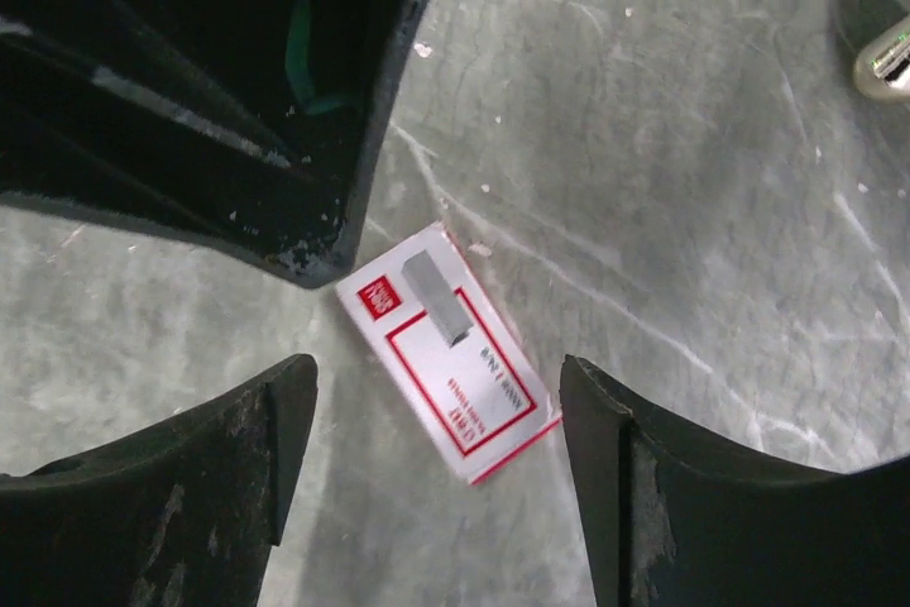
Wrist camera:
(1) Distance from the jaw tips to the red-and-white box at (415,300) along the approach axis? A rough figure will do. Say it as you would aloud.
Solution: two centimetres
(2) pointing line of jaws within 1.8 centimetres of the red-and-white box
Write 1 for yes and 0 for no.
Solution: 1
